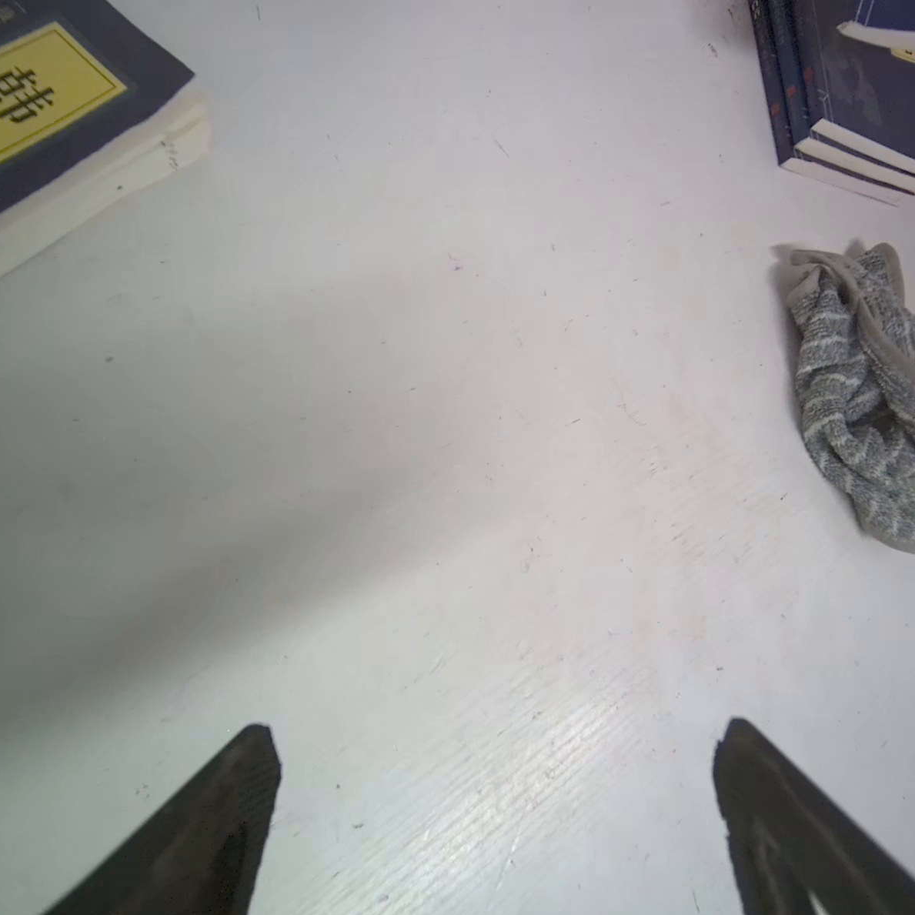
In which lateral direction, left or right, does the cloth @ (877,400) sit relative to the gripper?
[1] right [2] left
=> 1
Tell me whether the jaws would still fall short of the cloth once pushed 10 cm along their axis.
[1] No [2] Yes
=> 2
